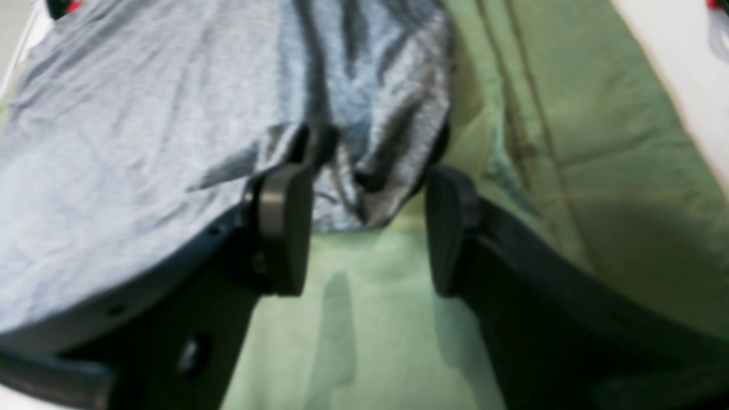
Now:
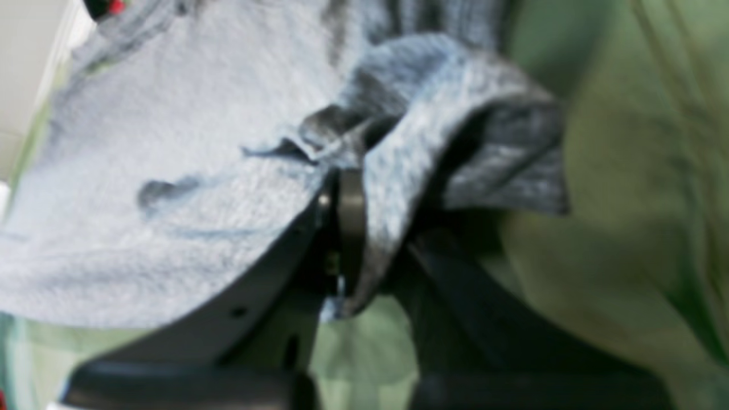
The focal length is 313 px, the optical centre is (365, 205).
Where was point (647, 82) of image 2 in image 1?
[490, 19]
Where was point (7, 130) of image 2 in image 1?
out of view
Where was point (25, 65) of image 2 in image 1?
out of view
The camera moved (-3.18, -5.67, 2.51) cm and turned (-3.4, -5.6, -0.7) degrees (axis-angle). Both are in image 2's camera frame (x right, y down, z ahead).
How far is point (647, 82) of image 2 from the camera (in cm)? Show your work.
Same point in image 1: (490, 19)
Lens distortion: small
Corrected for the turn = (490, 19) rotated by (3.4, 5.6, 0.7) degrees = (536, -15)
Shift in x = 536 - 647 = -111 px
Pixels from centre = 536 - 365 = 171 px
Depth = (focal length · move right - pixels from centre · move ahead) / shift = (313 · (-3.18) - 171 · 2.51) / (-111) = (-995.34 - 429.21) / (-111) = -1424.55 / (-111) = 12.8 cm
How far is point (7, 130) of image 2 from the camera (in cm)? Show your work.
Same point in image 1: out of view, so can't triangulate
Depth by eye ≈ 55.6 cm
